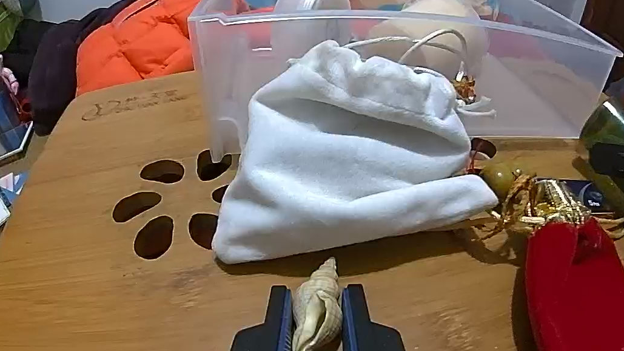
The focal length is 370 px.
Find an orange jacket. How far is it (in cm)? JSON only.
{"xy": [145, 42], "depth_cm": 33.1}
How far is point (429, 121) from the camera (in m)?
0.13
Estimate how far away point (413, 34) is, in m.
0.15
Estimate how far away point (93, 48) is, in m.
0.35
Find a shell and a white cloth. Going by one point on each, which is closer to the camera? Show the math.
Shell: pixel (318, 313), depth: about 11.4 cm
White cloth: pixel (355, 149), depth: about 13.5 cm
Compare the depths: 11.4 < 13.5
Closer to the camera: shell
